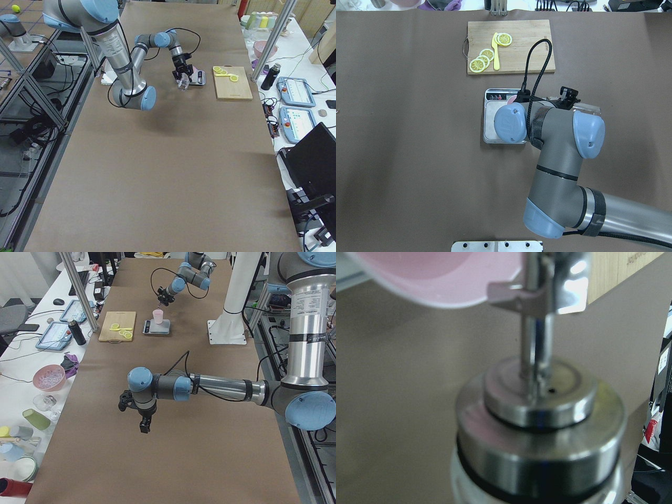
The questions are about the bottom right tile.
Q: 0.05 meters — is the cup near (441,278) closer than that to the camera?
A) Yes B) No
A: B) No
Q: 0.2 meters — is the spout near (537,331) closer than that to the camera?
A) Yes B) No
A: A) Yes
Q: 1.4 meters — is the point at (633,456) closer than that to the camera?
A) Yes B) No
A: A) Yes
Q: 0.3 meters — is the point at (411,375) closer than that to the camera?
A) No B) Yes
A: B) Yes
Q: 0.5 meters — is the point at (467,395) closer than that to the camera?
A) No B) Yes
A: B) Yes
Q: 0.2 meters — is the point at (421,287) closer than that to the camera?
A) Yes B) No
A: A) Yes
